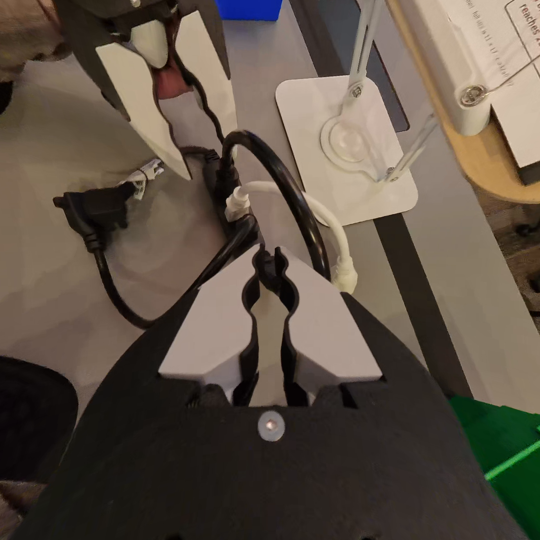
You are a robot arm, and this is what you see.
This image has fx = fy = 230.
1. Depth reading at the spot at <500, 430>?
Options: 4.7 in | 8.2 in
8.2 in
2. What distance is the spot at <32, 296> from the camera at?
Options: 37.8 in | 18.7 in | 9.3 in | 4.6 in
9.3 in
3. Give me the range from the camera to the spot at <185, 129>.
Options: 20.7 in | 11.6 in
11.6 in
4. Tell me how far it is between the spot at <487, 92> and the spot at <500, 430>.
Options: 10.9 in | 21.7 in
10.9 in
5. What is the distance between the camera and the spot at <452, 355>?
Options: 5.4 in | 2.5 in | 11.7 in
11.7 in
